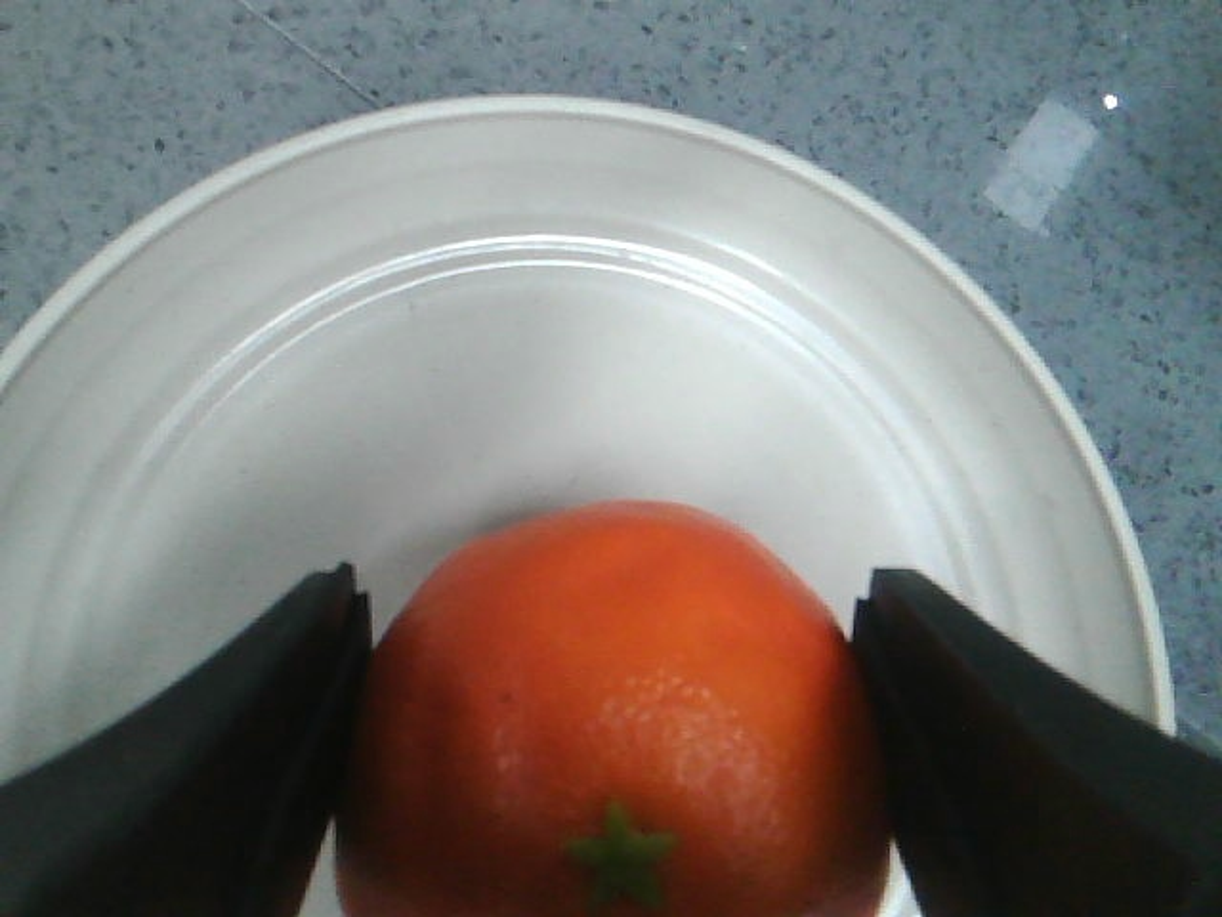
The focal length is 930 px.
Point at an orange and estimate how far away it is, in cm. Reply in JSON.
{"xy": [613, 725], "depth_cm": 9.1}
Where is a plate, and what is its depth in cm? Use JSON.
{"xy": [434, 323], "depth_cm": 18.1}
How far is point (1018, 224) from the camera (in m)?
0.214
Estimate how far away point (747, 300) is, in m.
0.189
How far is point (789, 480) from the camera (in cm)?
18.7
